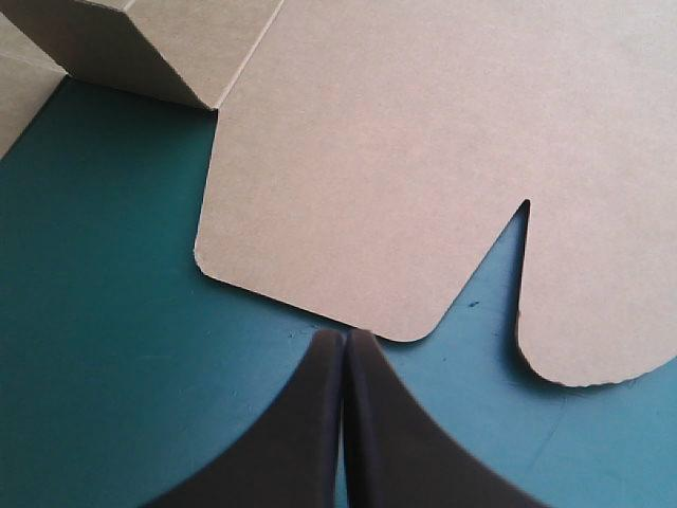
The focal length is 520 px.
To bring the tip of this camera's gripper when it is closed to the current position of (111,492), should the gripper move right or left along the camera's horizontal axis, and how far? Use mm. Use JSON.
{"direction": "left", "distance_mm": 96}

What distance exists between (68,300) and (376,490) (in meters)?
0.24

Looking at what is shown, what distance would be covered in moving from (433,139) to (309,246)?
0.319 ft

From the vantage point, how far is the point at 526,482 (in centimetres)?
22.0

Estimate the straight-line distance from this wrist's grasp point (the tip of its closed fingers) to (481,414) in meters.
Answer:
0.14

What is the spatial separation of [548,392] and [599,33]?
0.25m

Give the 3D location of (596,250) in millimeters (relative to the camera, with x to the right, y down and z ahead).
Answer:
(133, 11, 272)

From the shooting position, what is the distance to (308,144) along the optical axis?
0.964 ft

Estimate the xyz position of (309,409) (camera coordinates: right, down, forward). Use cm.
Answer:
(-0.5, 2.9, 8.4)

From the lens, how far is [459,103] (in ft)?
1.03

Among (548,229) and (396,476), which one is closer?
(396,476)

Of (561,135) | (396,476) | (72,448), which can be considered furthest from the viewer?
(561,135)

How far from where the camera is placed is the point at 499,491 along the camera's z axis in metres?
0.06

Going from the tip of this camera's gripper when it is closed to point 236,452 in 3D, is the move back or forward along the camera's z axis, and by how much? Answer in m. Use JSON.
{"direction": "back", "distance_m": 0.051}

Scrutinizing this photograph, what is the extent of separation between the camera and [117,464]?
224 millimetres

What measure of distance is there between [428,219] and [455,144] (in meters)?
0.05

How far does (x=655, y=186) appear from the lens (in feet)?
0.96

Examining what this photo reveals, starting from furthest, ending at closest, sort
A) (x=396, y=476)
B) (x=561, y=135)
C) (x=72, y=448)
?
1. (x=561, y=135)
2. (x=72, y=448)
3. (x=396, y=476)

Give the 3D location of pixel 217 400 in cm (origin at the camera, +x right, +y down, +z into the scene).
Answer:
(-5.4, 7.7, 23.7)

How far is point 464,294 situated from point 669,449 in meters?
0.11

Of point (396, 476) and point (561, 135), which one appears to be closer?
point (396, 476)

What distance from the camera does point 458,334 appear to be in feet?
0.82

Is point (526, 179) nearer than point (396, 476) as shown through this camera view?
No

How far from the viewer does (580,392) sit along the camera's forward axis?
0.24m

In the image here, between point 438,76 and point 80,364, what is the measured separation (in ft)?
0.82

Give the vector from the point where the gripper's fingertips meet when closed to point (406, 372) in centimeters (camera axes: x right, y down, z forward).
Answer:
(3.0, 3.3, 11.8)

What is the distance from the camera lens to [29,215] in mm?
280
